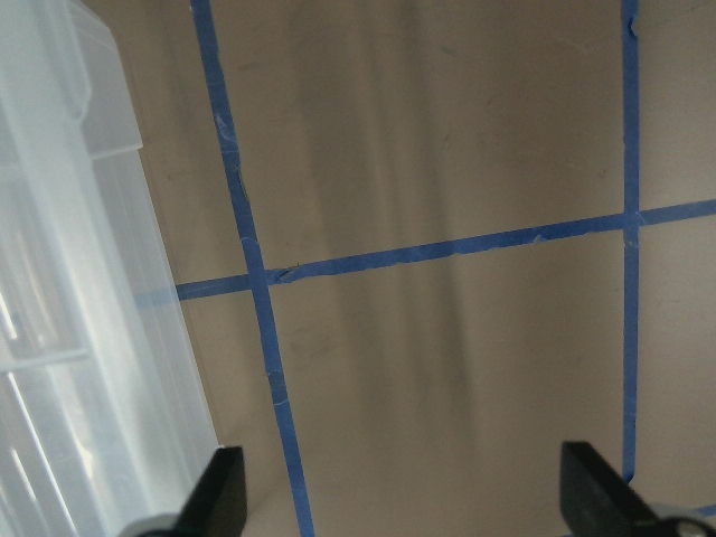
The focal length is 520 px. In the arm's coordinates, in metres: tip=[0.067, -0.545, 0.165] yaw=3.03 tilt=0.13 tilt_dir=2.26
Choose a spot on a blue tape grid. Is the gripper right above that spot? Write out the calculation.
Blue tape grid: at (257, 276)
Going straight down, the gripper lands at: (354, 307)
Offset right in the picture ~ -0.059 m
Offset up in the picture ~ 0.023 m
Picture right, in the arm's axes = (cos(yaw), sin(yaw)) = (cos(3.03), sin(3.03)) = (-0.994, 0.111)
Picture up, in the arm's axes = (-sin(yaw), cos(yaw)) = (-0.111, -0.994)
Move = offset right * picture right + offset up * picture up = -0.059 * (-0.994, 0.111) + 0.023 * (-0.111, -0.994) = (0.056, -0.029) m
Target = tip + move = (0.067, -0.545) + (0.056, -0.029) = (0.123, -0.574) m
Length of the move = sqrt(0.056**2 + (-0.029)**2) = 0.063 m
Lined up (within 0.02 m)? 0.063 >= 0.02, so no
